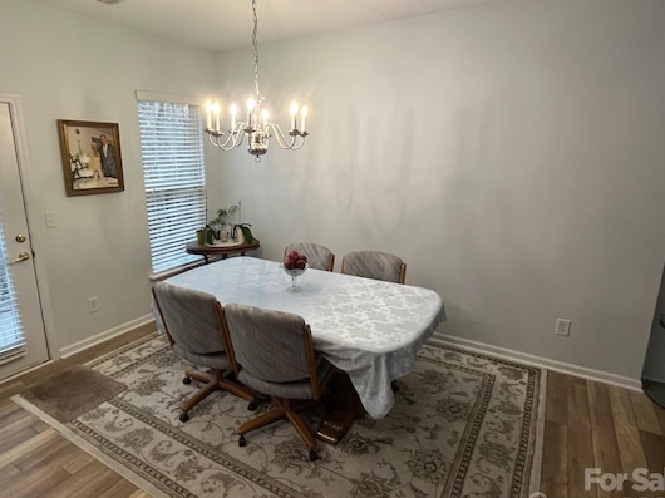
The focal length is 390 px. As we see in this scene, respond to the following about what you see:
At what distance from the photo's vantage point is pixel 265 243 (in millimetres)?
4223

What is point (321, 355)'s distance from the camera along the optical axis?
2030 mm

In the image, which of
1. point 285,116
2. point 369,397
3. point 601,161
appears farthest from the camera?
point 285,116

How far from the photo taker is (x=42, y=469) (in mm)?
1994

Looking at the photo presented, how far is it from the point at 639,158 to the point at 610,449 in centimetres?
176

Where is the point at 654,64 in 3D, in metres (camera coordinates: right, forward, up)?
(1.95, 2.43, 1.12)

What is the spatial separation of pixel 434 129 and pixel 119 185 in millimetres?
2739

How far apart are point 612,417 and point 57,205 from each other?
13.7 feet

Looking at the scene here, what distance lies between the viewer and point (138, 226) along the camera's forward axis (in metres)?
3.59

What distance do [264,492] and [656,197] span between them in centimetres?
290

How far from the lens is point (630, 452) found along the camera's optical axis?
7.37ft

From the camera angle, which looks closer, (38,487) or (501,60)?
(38,487)

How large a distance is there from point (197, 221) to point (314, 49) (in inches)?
85.4

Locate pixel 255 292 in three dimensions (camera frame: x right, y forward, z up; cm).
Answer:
(-51, 252, -29)

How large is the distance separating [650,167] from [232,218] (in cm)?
363

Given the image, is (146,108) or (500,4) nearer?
(500,4)

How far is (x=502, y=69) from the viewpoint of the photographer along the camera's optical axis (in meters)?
2.80

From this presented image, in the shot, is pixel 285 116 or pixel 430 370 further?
pixel 285 116

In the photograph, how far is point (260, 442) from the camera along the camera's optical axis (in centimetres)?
221

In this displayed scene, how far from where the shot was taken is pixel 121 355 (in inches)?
123

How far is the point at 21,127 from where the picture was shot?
2.64m

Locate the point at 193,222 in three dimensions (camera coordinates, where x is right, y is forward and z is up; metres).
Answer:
(-1.55, 4.22, 0.30)

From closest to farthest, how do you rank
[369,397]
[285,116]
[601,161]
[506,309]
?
1. [369,397]
2. [601,161]
3. [506,309]
4. [285,116]
